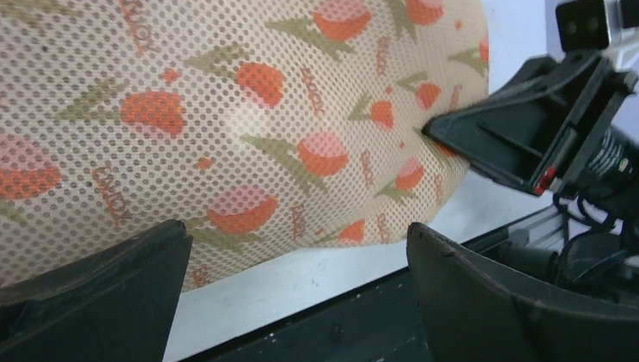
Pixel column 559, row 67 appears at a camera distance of 26 centimetres.
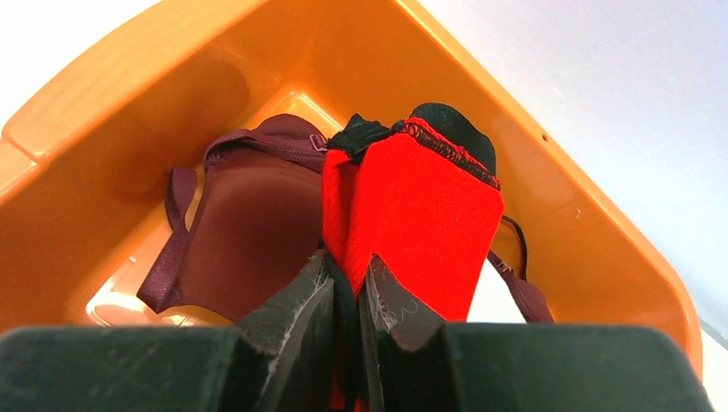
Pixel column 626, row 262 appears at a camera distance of 30 centimetres.
